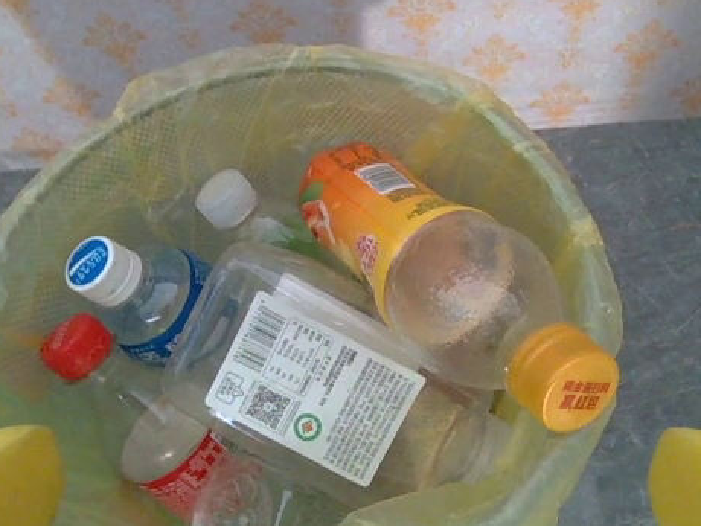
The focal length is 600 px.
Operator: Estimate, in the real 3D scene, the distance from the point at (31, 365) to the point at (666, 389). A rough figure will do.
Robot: 45 cm
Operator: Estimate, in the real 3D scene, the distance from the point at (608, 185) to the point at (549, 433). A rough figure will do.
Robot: 46 cm
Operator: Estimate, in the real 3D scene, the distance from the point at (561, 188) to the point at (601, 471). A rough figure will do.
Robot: 29 cm
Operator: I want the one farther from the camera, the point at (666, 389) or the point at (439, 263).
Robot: The point at (666, 389)
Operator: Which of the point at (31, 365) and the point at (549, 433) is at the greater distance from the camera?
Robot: The point at (31, 365)
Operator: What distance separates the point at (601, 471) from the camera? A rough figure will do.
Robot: 45 cm
